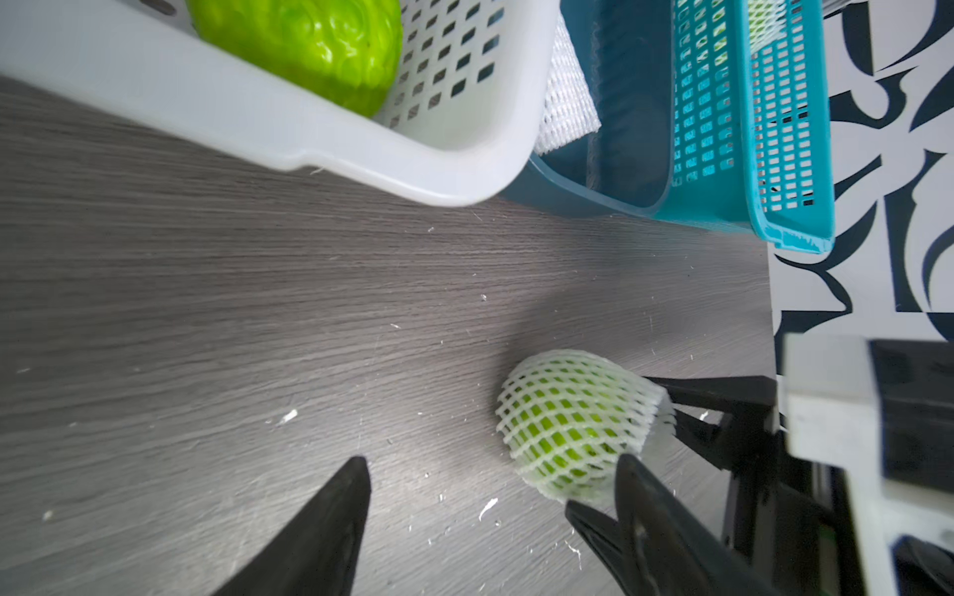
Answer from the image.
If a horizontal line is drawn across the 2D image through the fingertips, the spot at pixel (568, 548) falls below it.
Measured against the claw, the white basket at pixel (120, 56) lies left.
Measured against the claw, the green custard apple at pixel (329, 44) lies left.
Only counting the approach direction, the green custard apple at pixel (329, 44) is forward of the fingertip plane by 66 millimeters.
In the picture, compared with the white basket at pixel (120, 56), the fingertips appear lower.
